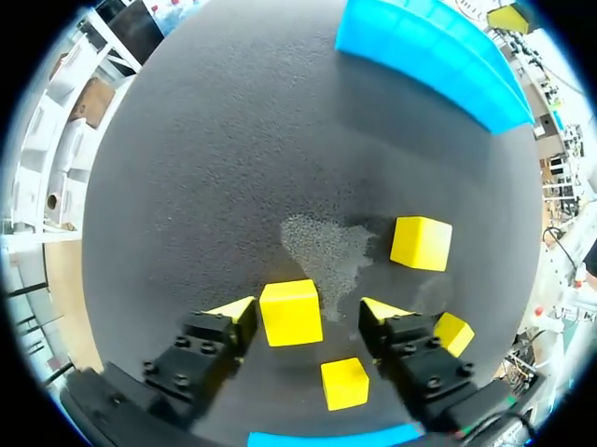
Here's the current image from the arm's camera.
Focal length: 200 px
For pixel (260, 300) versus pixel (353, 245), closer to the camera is pixel (260, 300).
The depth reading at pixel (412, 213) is 13 cm.
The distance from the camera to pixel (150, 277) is 11 cm.
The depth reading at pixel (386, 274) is 13 cm.
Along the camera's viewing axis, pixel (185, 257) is 12 cm out.
